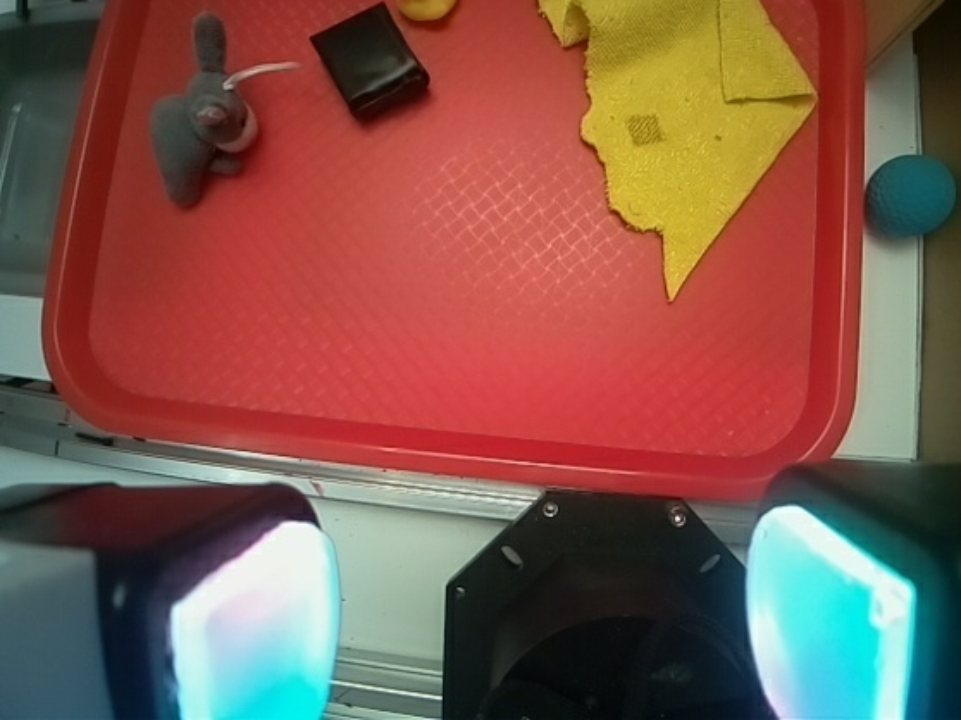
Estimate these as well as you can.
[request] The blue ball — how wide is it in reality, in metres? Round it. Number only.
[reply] 0.04
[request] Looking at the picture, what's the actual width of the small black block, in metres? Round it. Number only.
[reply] 0.04
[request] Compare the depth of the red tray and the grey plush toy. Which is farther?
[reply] red tray
